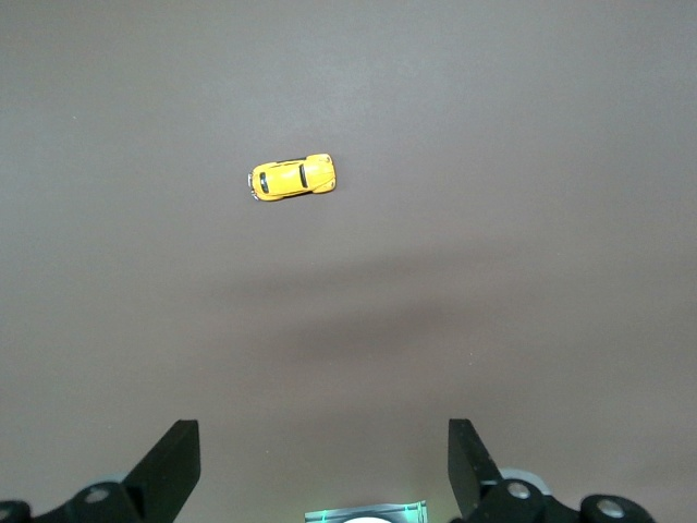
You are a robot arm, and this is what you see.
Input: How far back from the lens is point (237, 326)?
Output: Its depth is about 59 cm.
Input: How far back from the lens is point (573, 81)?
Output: Its depth is about 52 cm.
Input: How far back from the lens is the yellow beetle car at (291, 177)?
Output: Its depth is about 52 cm.
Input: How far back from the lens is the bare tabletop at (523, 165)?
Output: Its depth is about 54 cm.
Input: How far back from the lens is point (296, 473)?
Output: Its depth is about 65 cm.
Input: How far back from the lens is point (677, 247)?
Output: Its depth is about 57 cm.
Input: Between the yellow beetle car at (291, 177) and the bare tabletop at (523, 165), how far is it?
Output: It's about 30 cm.
